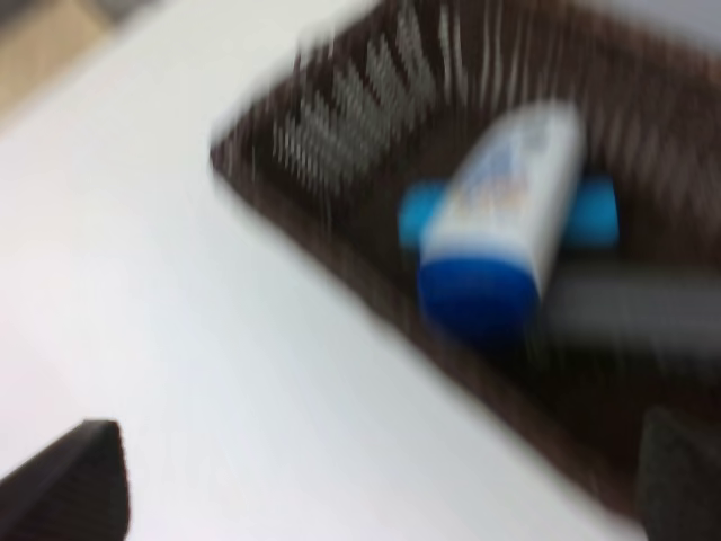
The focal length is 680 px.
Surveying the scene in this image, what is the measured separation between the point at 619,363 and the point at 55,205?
382 mm

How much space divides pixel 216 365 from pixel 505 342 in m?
0.166

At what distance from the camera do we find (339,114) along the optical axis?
1.295 ft

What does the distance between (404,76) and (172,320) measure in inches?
8.11

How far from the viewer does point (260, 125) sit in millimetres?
364

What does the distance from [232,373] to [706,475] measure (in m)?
0.322

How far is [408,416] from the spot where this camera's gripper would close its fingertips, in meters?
0.244

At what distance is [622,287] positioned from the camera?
33.0 centimetres

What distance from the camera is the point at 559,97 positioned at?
1.280ft

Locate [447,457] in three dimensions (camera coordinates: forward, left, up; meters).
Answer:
(0.345, -0.046, -0.092)

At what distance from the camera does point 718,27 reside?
42.7 centimetres

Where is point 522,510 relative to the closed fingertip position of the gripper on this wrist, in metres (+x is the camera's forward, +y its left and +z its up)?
(0.207, -0.074, -0.082)

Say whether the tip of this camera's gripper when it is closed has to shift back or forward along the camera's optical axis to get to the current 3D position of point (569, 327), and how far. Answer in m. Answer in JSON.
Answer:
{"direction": "forward", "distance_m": 0.208}

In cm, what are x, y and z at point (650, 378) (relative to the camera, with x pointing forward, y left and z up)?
(33.7, -14.4, -5.1)

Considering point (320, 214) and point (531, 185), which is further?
point (320, 214)

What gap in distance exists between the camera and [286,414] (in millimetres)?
374

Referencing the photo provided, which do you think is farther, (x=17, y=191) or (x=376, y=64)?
(x=17, y=191)

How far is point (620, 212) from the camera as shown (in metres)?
0.382

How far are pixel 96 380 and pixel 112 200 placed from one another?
0.131 m

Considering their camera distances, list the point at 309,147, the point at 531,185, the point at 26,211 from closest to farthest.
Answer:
the point at 531,185 < the point at 309,147 < the point at 26,211

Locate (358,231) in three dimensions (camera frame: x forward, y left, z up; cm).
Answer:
(41.6, -0.1, 2.7)

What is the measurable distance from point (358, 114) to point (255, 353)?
154 mm

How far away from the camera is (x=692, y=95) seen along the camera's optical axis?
33.1cm

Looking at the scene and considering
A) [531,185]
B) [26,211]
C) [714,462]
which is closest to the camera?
[714,462]

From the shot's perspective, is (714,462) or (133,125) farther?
(133,125)

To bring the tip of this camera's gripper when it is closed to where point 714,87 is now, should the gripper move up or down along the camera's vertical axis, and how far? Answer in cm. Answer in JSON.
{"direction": "up", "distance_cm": 11.8}

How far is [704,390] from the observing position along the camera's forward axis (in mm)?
329
